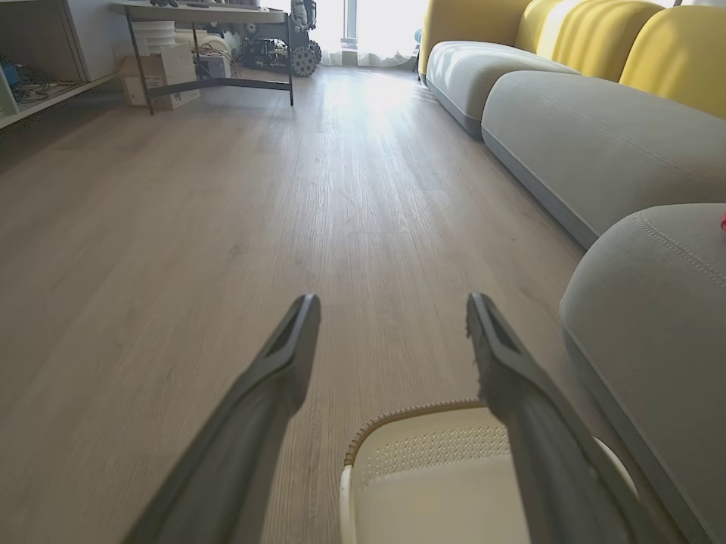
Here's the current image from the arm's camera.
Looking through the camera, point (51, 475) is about 21.9 inches away.
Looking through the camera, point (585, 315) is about 22.5 inches away.
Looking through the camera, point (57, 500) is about 20.8 inches away.
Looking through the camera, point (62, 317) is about 31.9 inches away.
